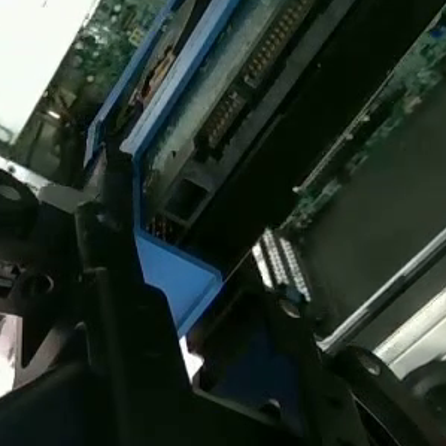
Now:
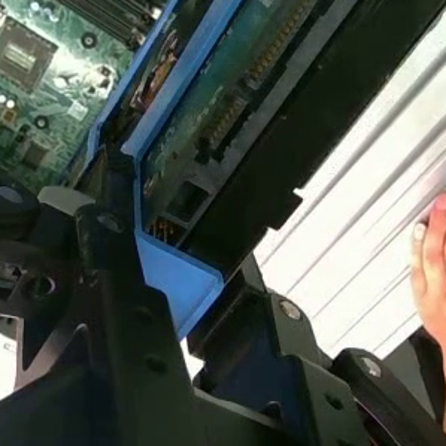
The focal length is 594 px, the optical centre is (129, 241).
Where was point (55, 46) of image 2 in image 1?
hidden
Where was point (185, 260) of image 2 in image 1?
moved
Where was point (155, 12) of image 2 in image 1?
out of view
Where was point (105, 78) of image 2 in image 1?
hidden
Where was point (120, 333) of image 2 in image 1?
on the gripper
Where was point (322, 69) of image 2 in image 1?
moved
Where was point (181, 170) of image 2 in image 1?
moved
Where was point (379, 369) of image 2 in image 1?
on the gripper
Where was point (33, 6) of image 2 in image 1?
out of view
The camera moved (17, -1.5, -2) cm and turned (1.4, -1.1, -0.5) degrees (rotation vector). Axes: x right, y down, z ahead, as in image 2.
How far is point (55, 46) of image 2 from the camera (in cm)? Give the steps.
Same point in image 1: hidden, so can't triangulate
Depth by eye ≈ 43.5 cm
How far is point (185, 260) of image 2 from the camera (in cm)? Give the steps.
Same point in image 1: it moved, so can't triangulate
Depth by eye ≈ 12.4 cm
